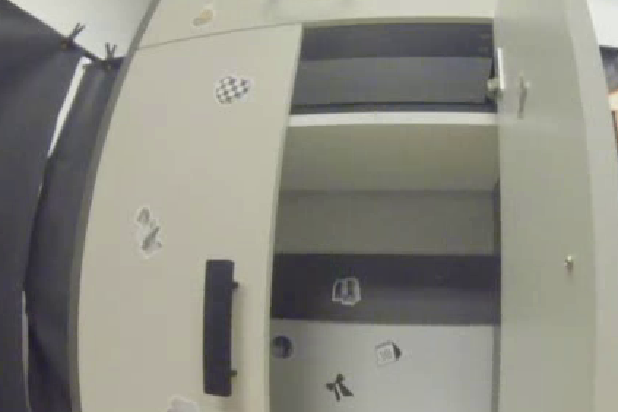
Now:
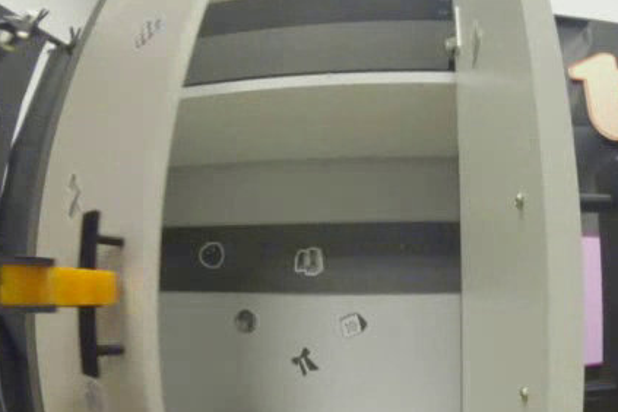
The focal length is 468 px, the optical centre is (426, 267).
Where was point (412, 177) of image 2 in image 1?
[452, 211]
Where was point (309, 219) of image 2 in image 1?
[348, 250]
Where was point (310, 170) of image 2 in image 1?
[350, 200]
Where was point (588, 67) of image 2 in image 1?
out of view
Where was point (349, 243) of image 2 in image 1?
[387, 274]
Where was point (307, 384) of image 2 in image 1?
[341, 410]
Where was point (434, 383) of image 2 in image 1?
[466, 411]
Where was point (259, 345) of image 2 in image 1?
[294, 370]
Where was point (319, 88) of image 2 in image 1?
[366, 127]
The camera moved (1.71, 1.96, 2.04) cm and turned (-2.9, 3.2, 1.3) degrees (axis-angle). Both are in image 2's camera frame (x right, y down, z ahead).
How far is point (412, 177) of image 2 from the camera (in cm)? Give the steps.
Same point in image 1: (452, 211)
Lens distortion: too large to triangulate
Estimated depth: about 76.1 cm
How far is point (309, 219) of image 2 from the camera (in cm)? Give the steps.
Same point in image 1: (348, 250)
Lens distortion: too large to triangulate
Estimated depth: about 75.0 cm
